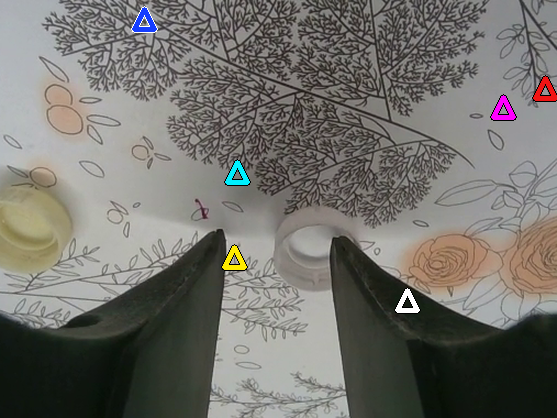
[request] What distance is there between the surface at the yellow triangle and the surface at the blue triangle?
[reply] about 87 millimetres
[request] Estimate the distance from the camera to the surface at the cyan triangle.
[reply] about 143 millimetres
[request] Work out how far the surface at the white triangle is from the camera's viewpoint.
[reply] about 90 millimetres
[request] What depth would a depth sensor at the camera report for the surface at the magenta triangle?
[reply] about 129 millimetres
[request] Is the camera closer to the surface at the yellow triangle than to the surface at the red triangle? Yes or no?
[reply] no
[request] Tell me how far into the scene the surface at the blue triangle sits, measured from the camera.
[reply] about 116 millimetres
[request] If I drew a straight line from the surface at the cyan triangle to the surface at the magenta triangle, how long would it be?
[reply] about 85 millimetres
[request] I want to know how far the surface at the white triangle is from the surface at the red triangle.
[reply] about 84 millimetres
